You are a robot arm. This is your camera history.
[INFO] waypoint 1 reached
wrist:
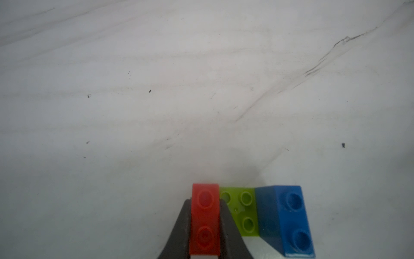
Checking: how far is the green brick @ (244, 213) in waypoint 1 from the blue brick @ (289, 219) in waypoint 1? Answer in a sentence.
The green brick @ (244, 213) in waypoint 1 and the blue brick @ (289, 219) in waypoint 1 are 3.2 cm apart.
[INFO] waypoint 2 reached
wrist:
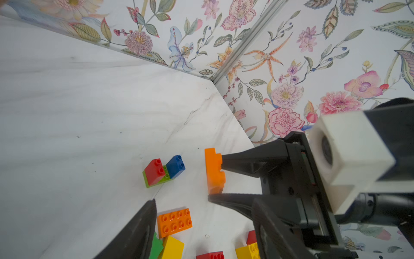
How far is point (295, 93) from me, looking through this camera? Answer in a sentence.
By my estimate, point (295, 93) is 63.6 cm from the camera.
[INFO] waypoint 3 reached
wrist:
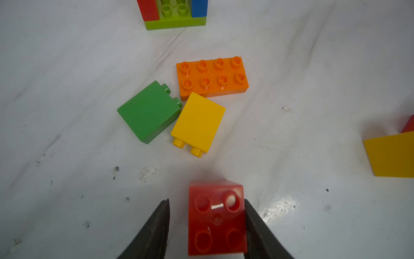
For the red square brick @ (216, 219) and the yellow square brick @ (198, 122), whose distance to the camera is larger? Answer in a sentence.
For the red square brick @ (216, 219) versus the yellow square brick @ (198, 122), the deeper object is the yellow square brick.
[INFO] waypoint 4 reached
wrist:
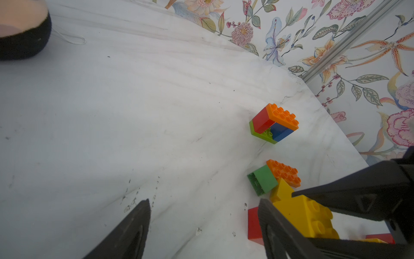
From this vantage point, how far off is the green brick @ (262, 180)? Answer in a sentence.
The picture puts the green brick @ (262, 180) at a depth of 21.1 cm.
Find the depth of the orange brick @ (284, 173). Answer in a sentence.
The orange brick @ (284, 173) sits 24.4 cm from the camera.
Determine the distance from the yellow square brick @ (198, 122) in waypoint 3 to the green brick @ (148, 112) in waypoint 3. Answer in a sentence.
The distance separating the yellow square brick @ (198, 122) in waypoint 3 and the green brick @ (148, 112) in waypoint 3 is roughly 3.9 cm.
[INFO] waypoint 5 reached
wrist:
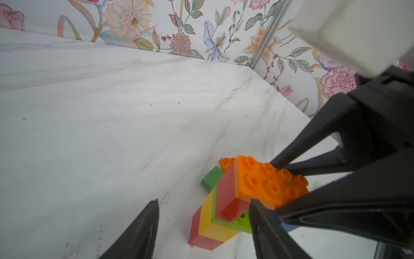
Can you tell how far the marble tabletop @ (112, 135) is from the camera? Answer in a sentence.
The marble tabletop @ (112, 135) has a depth from the camera of 24.3 cm.
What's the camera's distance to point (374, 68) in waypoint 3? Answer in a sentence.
Point (374, 68) in waypoint 3 sits 16.3 cm from the camera.
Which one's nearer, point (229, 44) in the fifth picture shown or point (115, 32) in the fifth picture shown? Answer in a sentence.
Of point (229, 44) in the fifth picture shown and point (115, 32) in the fifth picture shown, nearest the camera position is point (115, 32) in the fifth picture shown.
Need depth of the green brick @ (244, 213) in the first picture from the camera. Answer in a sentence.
The z-distance from the camera to the green brick @ (244, 213) in the first picture is 10.3 cm.
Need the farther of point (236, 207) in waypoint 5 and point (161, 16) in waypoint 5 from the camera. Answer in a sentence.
Checking point (236, 207) in waypoint 5 against point (161, 16) in waypoint 5, the farther from the camera turns out to be point (161, 16) in waypoint 5.
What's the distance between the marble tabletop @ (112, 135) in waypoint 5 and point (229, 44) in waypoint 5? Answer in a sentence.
The Euclidean distance from the marble tabletop @ (112, 135) in waypoint 5 to point (229, 44) in waypoint 5 measures 67.1 cm.
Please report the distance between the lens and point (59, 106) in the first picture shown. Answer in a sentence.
The camera is separated from point (59, 106) in the first picture shown by 15.4 cm.
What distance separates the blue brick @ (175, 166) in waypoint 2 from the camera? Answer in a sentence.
The distance between the camera and the blue brick @ (175, 166) in waypoint 2 comes out to 29.1 cm.
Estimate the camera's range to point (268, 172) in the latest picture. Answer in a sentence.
The distance from the camera to point (268, 172) in the latest picture is 10.8 cm.
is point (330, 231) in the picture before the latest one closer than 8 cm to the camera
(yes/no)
no
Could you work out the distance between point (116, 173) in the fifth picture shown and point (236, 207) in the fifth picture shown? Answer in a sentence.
The distance separating point (116, 173) in the fifth picture shown and point (236, 207) in the fifth picture shown is roughly 17.9 cm.
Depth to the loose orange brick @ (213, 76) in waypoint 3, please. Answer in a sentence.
Relative to the camera, the loose orange brick @ (213, 76) in waypoint 3 sits at a depth of 13.2 cm.
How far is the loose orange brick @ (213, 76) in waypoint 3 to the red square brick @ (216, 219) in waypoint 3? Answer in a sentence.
The direct distance between the loose orange brick @ (213, 76) in waypoint 3 and the red square brick @ (216, 219) in waypoint 3 works out to 10.4 cm.
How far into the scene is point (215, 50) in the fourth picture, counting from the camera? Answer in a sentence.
The picture puts point (215, 50) in the fourth picture at a depth of 43.4 cm.
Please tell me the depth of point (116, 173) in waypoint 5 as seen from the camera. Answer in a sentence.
Point (116, 173) in waypoint 5 appears at a camera distance of 20.4 cm.
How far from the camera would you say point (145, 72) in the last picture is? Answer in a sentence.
Along the camera's viewing axis, point (145, 72) in the last picture is 41.0 cm out.
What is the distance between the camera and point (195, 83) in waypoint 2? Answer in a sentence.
Point (195, 83) in waypoint 2 lies at roughly 66.4 cm from the camera.
